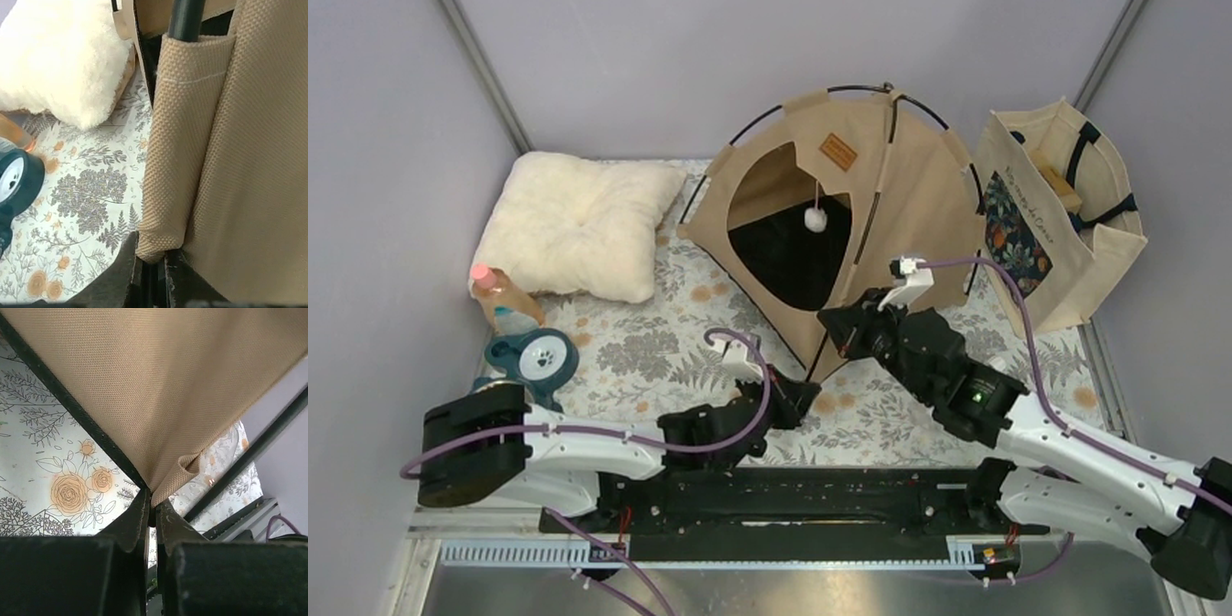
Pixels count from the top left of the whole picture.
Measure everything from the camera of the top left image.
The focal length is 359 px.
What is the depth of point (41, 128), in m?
0.68
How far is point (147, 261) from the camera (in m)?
0.11
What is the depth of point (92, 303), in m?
0.08
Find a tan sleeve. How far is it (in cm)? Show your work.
Position in the image: (173, 148)
Opposite edges: (162, 255), (197, 42)
Apparent size = √((197 - 162)² + (255 - 42)²) = 216 px
True size ≈ 6.3 cm
Depth = focal length · true size / apparent size = 359 · 6.3 / 216 = 10.5 cm
